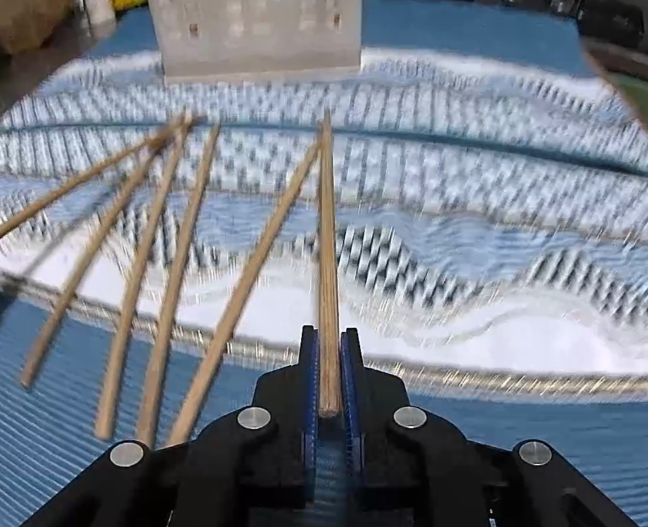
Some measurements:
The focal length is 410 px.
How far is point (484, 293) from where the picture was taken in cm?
Roughly 18.7 cm from the viewpoint.

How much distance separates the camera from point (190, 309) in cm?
Point (190, 309) sits about 18.9 cm away.

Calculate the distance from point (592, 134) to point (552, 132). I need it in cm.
Straight line: 4.4 cm.

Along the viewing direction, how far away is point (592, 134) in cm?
27.1 cm or so.

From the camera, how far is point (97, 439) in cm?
Somewhere near 14.6 cm.

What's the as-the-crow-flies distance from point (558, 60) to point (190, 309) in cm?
Straight line: 45.6 cm.

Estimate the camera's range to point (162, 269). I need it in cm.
20.5 cm, roughly.

